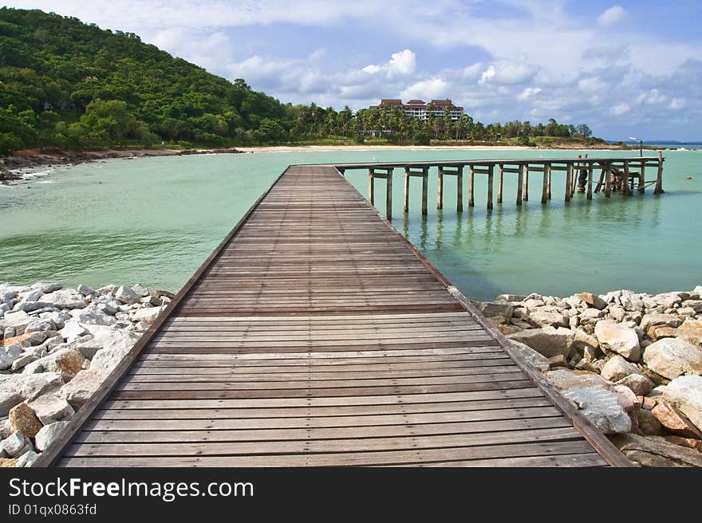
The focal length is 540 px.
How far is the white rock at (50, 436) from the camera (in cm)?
411.7
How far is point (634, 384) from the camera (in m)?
5.64
